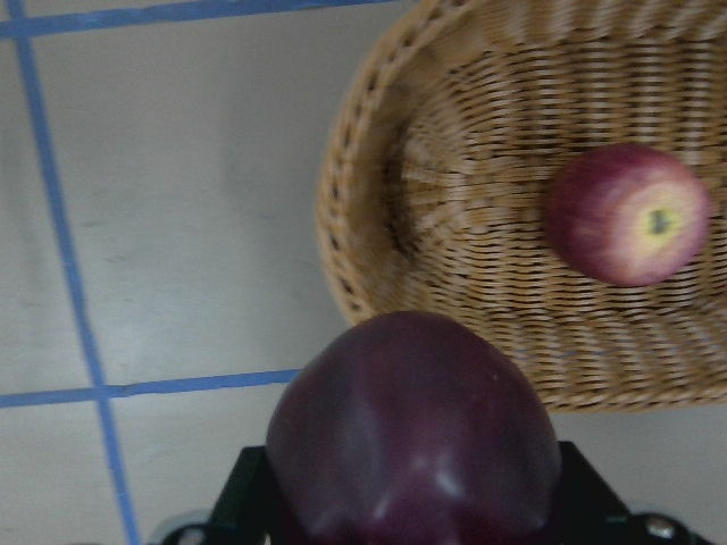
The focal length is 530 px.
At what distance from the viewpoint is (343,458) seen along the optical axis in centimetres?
11.2

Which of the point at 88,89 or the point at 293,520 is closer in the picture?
the point at 293,520

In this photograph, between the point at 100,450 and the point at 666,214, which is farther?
the point at 100,450

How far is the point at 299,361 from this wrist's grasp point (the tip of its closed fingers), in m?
0.21

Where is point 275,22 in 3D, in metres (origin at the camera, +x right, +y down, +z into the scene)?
(-0.052, -0.144, 0.304)

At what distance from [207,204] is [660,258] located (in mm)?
260

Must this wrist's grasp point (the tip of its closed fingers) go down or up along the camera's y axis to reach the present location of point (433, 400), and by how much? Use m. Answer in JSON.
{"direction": "up", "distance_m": 0.030}

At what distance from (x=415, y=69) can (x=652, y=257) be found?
155 mm

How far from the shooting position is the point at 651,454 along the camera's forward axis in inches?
15.35

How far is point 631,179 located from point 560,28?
0.317ft

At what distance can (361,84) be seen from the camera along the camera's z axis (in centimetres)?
25.0

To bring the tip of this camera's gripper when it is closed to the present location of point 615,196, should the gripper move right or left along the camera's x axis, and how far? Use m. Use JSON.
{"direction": "right", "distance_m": 0.112}

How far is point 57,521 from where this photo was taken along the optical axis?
0.40 metres

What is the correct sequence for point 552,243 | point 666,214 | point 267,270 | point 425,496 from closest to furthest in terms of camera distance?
point 425,496 → point 666,214 → point 552,243 → point 267,270

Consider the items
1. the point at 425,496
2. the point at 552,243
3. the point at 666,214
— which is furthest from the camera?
the point at 552,243

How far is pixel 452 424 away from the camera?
11.2 centimetres

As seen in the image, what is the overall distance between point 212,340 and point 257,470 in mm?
236

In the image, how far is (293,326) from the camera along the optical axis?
0.36 m

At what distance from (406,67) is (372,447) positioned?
0.20 metres

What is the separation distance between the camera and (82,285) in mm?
346

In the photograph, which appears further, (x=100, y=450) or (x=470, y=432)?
(x=100, y=450)

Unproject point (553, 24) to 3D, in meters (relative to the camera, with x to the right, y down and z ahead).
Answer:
(0.102, -0.135, 0.287)

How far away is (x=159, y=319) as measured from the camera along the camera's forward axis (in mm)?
353

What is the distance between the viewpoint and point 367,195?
299mm

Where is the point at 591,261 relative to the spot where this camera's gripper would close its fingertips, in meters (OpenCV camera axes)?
(0.106, -0.063, 0.117)

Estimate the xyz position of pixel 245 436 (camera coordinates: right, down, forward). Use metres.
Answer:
(-0.086, 0.118, 0.380)

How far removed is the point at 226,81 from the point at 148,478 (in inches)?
11.28
